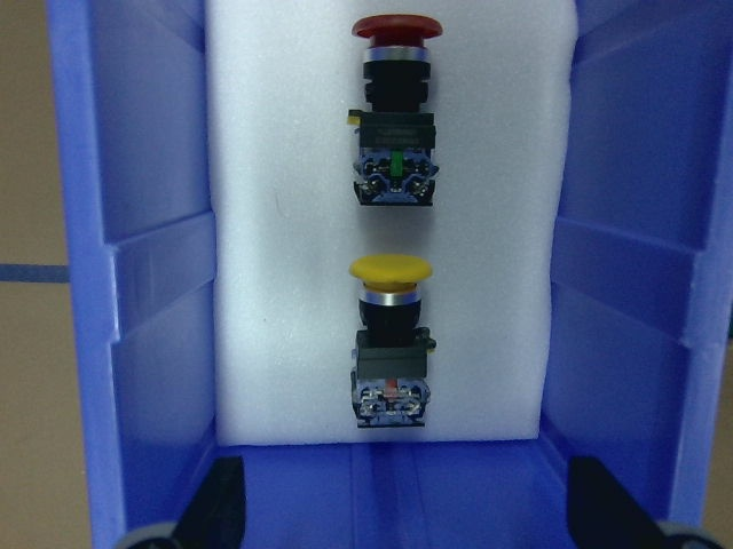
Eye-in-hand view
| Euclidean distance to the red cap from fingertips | 16 cm |
